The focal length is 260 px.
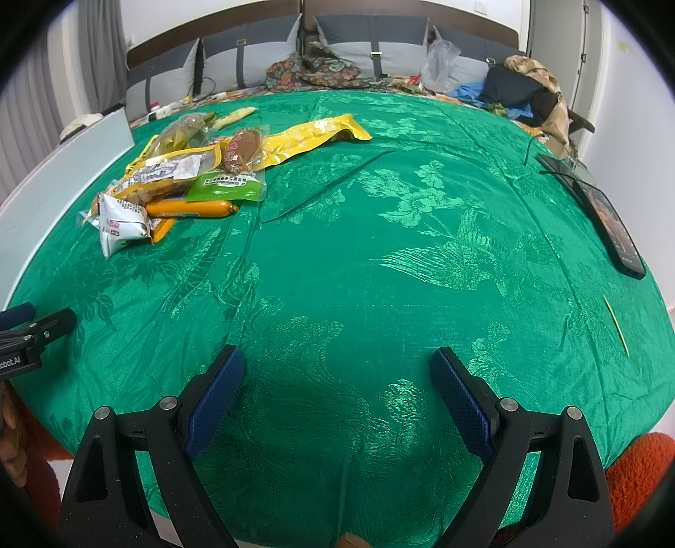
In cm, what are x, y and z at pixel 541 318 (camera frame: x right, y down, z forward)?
(13.3, 2.5, 12.7)

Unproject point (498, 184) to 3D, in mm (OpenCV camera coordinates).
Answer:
(177, -103, 229)

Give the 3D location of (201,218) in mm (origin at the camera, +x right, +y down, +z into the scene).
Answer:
(-111, -51, 193)

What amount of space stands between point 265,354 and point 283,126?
0.340m

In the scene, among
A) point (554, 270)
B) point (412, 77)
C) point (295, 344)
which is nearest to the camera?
point (295, 344)

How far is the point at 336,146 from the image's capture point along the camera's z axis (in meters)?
0.269

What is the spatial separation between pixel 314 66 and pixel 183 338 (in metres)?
1.354

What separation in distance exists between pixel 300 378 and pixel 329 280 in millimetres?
59

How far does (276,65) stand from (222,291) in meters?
1.283

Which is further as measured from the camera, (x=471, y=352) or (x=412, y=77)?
(x=412, y=77)

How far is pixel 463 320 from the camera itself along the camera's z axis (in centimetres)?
13.1

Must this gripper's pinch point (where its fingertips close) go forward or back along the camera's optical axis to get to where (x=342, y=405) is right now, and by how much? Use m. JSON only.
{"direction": "back", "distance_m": 0.022}

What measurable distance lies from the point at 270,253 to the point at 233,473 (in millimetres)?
130

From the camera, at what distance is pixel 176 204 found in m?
0.187

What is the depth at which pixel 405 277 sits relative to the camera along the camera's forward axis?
0.150 m

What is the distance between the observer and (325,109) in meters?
0.384

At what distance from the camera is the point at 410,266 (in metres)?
0.156

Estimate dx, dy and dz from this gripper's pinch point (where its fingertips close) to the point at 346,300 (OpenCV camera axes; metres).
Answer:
(0.006, -0.025, 0.012)

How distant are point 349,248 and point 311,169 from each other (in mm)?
113

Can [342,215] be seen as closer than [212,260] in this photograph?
No

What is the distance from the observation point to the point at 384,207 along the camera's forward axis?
7.64 inches

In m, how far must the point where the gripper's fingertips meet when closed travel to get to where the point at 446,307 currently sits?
0.065

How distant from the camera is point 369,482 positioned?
0.277 feet

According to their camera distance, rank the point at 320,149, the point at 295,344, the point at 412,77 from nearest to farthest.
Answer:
the point at 295,344
the point at 320,149
the point at 412,77

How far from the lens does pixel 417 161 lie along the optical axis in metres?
0.249

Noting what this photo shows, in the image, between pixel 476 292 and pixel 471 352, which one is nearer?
pixel 471 352

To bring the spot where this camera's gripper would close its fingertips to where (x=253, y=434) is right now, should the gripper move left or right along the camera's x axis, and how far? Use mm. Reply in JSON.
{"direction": "left", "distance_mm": 37}
